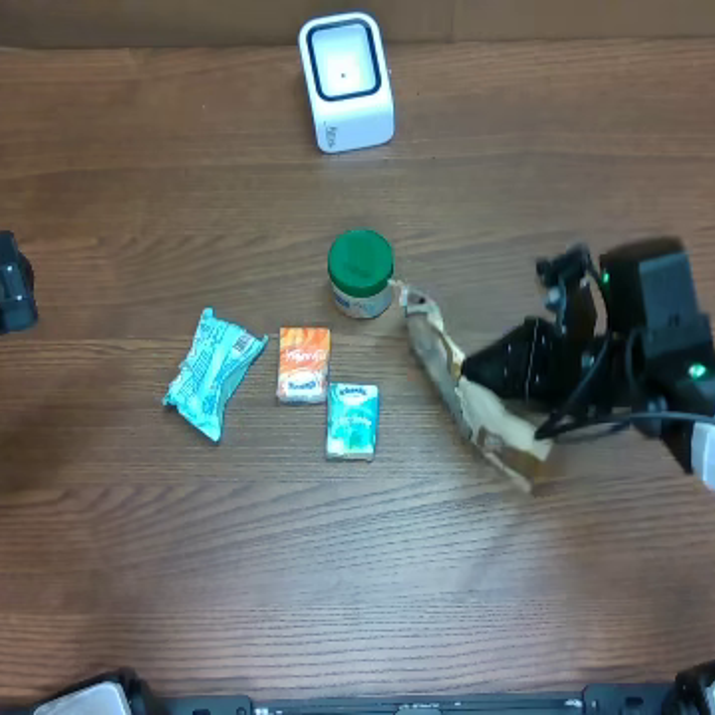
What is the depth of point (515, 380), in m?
0.715
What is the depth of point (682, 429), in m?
0.587
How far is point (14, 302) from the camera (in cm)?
63.3
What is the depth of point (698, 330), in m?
0.642
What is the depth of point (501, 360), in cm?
79.4
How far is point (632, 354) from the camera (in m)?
0.679
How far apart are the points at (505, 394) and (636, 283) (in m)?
0.141
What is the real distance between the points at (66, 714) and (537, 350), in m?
0.423
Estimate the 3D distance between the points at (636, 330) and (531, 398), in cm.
9.9
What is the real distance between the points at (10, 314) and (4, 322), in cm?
0.7
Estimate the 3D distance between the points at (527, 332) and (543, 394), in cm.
5.1
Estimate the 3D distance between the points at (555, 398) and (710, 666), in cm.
24.1
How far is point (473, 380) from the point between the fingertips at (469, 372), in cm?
1.5
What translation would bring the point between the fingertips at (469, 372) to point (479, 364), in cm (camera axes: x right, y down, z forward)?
0.7, -0.7, -1.5
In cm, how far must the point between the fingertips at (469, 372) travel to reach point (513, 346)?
6.4
